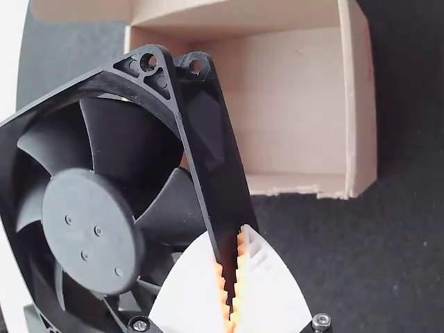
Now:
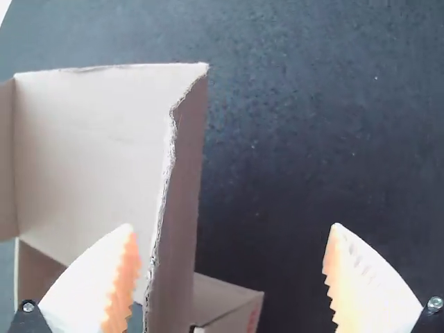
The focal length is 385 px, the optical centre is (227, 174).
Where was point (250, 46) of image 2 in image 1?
out of view
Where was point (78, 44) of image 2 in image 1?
out of view
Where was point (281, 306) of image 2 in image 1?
[389, 29]
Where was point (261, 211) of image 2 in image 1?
out of view
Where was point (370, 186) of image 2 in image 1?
out of view
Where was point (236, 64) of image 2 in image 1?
out of view
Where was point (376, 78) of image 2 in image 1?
out of view
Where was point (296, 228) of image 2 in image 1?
out of view
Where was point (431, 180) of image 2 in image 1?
out of view
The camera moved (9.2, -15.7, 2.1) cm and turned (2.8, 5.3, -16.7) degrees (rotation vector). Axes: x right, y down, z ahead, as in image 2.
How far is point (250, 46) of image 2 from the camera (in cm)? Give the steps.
In image 1: out of view, so can't triangulate
Depth by eye ≈ 28.5 cm
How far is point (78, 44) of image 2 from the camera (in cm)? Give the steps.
In image 1: out of view, so can't triangulate
Depth by eye ≈ 37.6 cm
